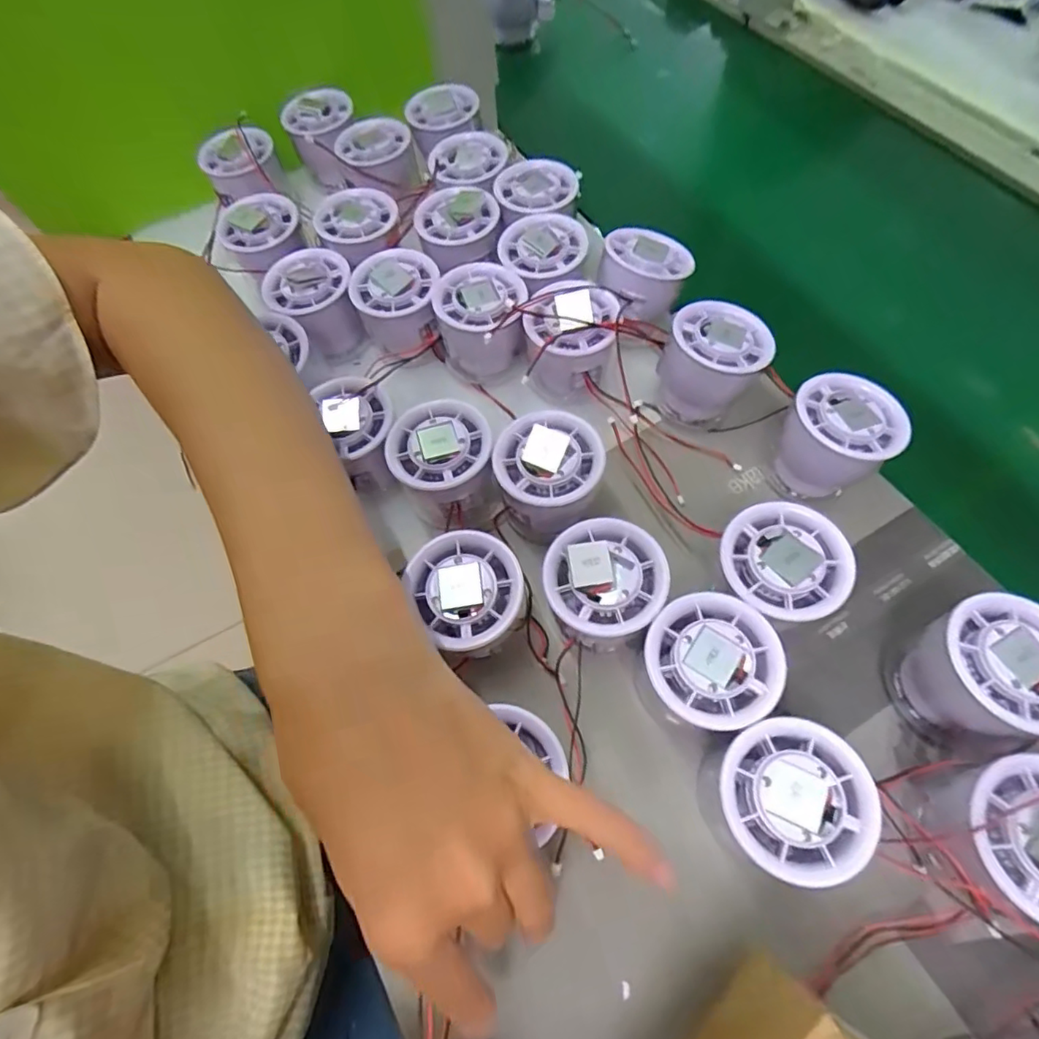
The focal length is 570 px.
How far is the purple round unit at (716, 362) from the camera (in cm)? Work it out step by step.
Edge pixels: (710, 300), (710, 423)
Actual size ≈ 7.5 cm
Apparent size = 423 − 300 = 123 px
Depth = focal length × actual size / apparent size = 570 × 7.5 / 123 = 34.8 cm
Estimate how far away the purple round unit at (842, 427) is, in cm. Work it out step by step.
Edge pixels: (779, 434), (912, 434)
Actual size ≈ 7.4 cm
Apparent size = 912 − 779 = 133 px
Depth = focal length × actual size / apparent size = 570 × 7.4 / 133 = 31.7 cm
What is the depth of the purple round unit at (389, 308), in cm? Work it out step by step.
Edge pixels: (394, 248), (394, 356)
Actual size ≈ 7.3 cm
Apparent size = 356 − 248 = 108 px
Depth = focal length × actual size / apparent size = 570 × 7.3 / 108 = 38.5 cm
